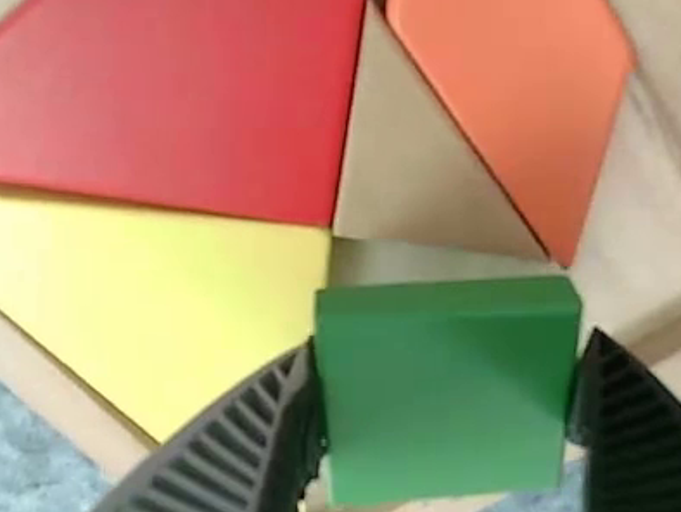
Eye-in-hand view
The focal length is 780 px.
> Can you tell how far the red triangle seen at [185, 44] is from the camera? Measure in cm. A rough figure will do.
10
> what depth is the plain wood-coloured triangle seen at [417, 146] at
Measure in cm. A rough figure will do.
11
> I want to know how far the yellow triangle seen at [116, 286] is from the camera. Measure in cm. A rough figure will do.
12
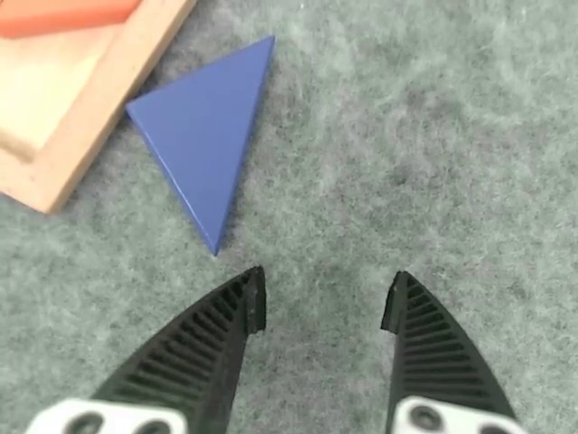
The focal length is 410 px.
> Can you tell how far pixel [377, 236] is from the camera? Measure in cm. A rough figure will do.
14
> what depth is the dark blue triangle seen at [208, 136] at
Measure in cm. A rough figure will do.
11
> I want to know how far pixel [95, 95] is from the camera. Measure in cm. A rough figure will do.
11
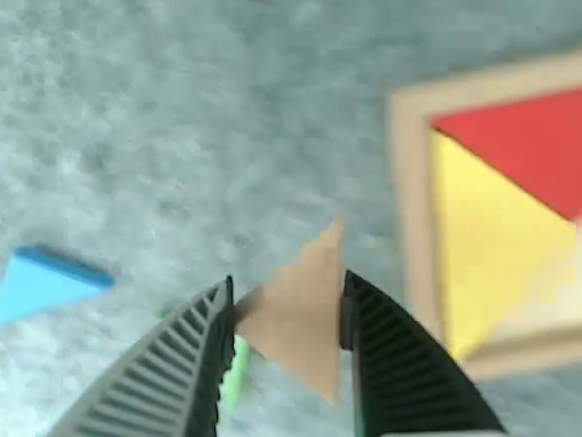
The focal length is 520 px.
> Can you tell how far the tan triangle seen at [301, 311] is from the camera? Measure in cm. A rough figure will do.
11
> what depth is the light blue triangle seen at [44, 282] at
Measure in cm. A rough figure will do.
18
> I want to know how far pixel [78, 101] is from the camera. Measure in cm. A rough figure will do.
16
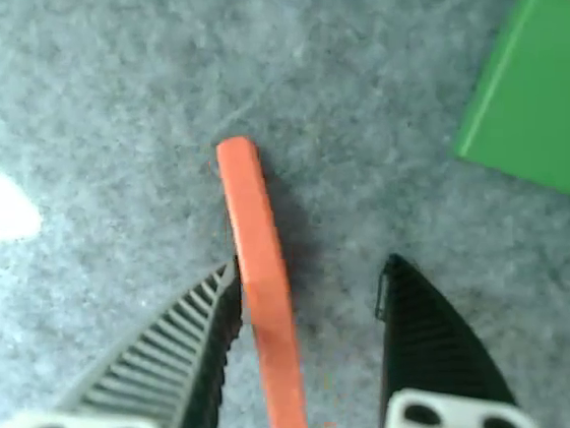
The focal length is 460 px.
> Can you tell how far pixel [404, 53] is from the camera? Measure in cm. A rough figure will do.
10
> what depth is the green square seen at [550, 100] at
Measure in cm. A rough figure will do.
9
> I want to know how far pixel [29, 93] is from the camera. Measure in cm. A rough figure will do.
10
